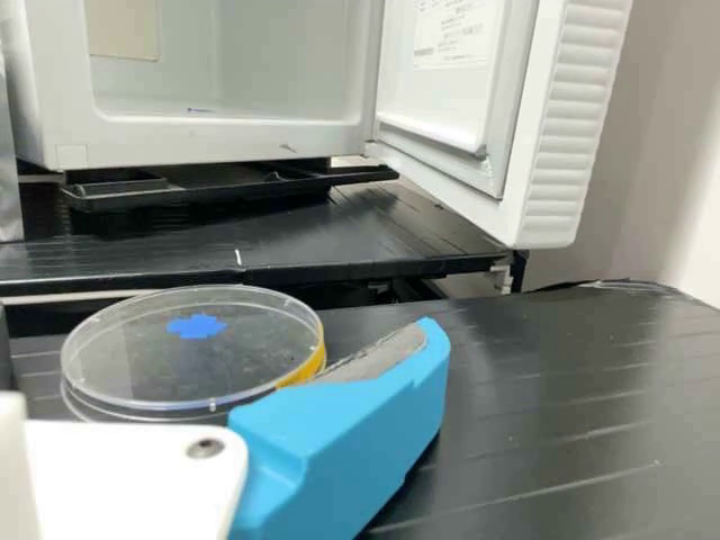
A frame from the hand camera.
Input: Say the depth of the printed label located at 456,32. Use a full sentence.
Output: In camera coordinates, the printed label located at 456,32 has a depth of 12.5 in.
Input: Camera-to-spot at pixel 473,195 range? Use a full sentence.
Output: Looking through the camera, the spot at pixel 473,195 is about 11.1 in away.
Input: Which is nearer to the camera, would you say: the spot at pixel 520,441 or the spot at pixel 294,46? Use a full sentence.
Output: Between the spot at pixel 520,441 and the spot at pixel 294,46, the one more in the foreground is the spot at pixel 520,441.
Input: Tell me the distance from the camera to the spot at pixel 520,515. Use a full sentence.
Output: The image puts the spot at pixel 520,515 at a depth of 5.2 in.
